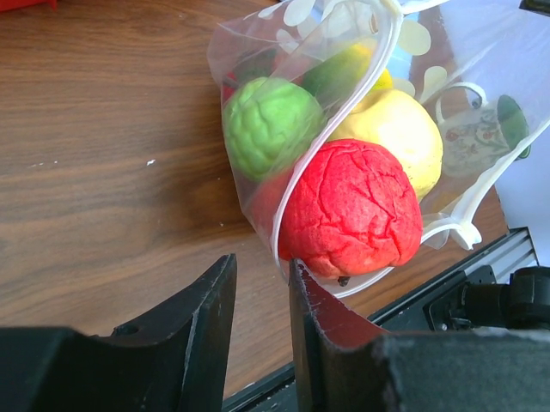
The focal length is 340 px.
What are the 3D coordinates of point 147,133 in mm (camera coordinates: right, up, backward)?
(-124, 70, -310)

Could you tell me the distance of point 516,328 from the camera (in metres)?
0.426

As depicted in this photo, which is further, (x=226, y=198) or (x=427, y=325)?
(x=427, y=325)

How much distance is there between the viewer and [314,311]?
0.086m

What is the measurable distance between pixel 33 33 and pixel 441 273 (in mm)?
567

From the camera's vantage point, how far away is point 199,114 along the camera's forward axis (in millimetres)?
343

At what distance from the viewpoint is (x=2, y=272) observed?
23.6 cm

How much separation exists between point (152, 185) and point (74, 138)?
0.238 ft

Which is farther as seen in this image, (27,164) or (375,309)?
(375,309)

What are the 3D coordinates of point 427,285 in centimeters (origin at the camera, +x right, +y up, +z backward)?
(21.5, -11.2, -48.9)

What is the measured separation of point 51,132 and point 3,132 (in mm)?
30

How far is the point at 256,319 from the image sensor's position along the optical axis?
0.335 metres

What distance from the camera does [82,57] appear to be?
291mm

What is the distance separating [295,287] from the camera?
109 mm

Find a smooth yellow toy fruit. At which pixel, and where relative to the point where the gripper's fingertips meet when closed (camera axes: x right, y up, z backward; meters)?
(395,142), offset (0.072, 0.061, -0.036)

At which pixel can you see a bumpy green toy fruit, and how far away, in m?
[268, 124], 0.198 m

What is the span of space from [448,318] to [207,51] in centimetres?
47.9

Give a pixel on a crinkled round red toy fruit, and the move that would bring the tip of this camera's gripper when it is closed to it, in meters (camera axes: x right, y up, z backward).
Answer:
(352, 215), offset (0.039, 0.021, 0.004)

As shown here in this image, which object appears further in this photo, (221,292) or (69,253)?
(69,253)

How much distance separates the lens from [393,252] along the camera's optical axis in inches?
5.80
